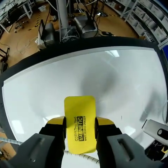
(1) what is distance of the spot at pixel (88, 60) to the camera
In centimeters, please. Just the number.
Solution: 21.6
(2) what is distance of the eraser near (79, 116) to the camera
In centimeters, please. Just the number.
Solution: 9.5
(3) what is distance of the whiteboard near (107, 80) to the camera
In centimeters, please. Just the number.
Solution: 21.2
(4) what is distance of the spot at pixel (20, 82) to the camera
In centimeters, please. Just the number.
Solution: 18.9
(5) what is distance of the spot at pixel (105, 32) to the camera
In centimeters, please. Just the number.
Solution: 113.3
